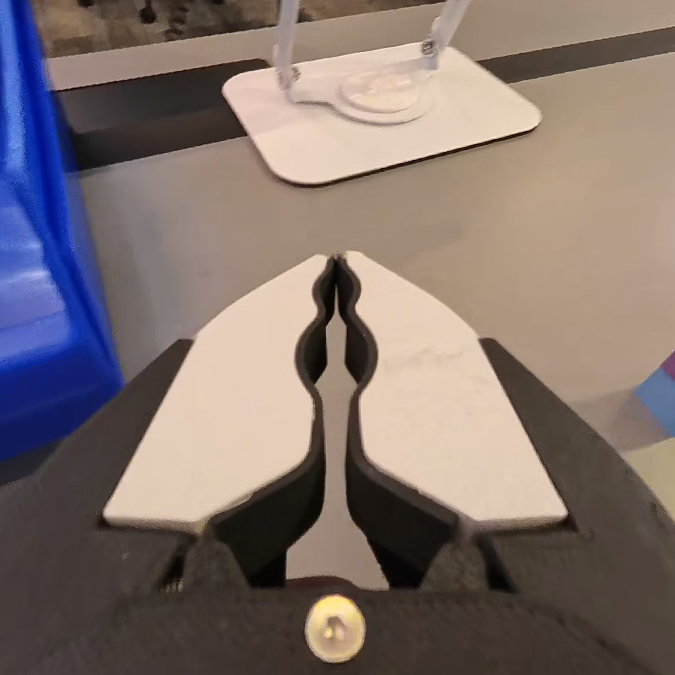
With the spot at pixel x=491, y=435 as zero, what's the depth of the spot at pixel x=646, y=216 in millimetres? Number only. 230
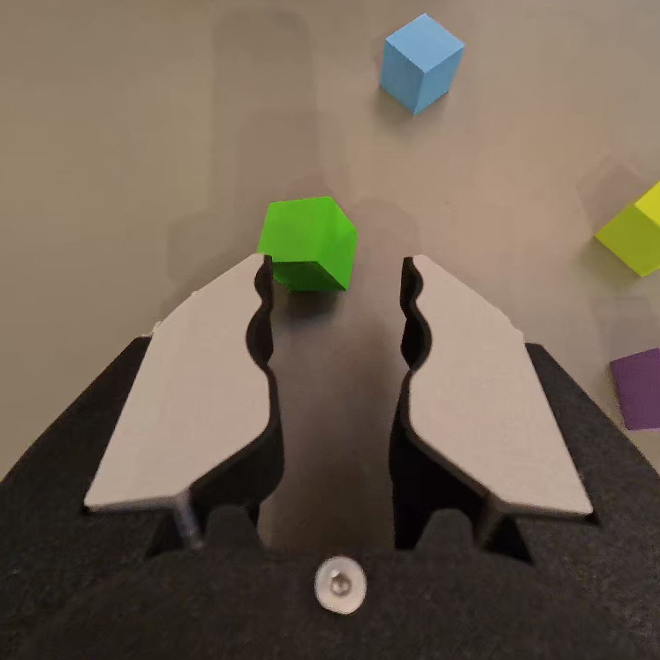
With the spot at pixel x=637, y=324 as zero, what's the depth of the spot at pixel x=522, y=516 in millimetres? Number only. -103
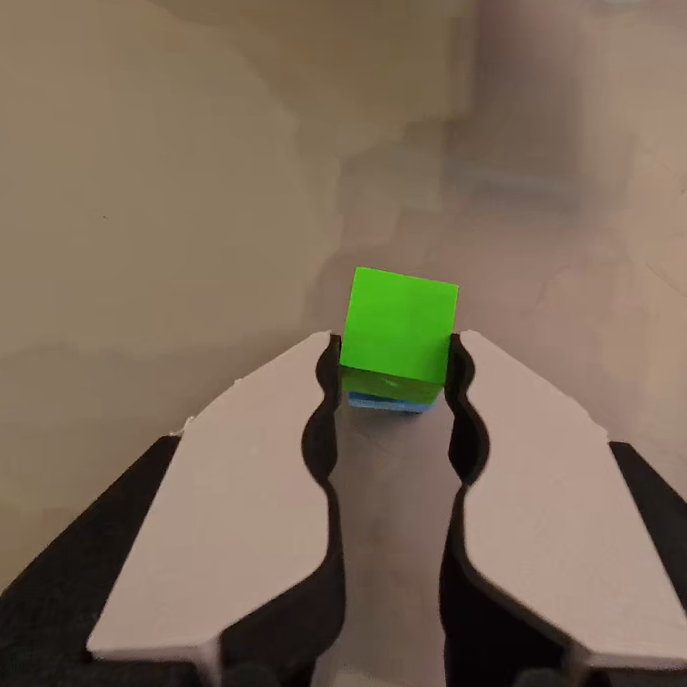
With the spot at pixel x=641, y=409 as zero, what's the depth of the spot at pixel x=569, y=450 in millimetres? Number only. -93
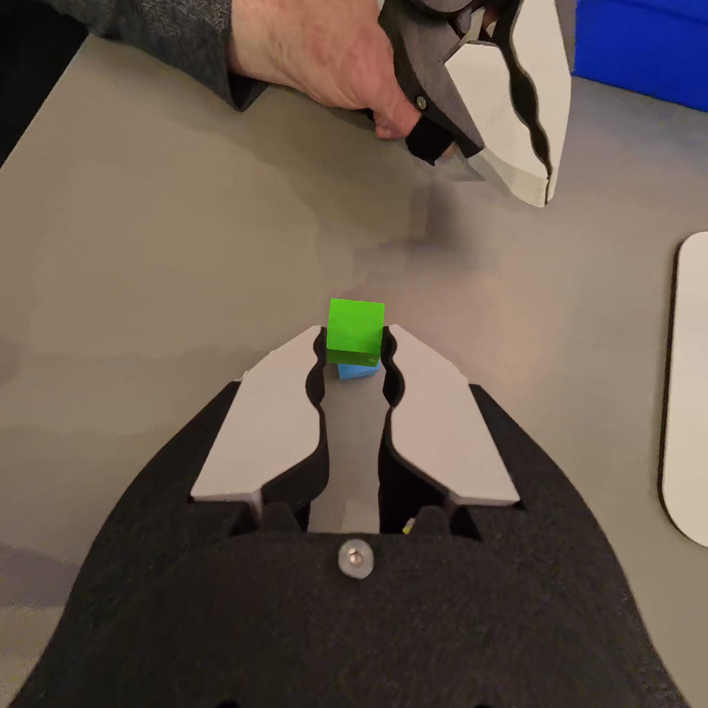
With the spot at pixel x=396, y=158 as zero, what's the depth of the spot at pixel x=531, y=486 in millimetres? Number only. -171
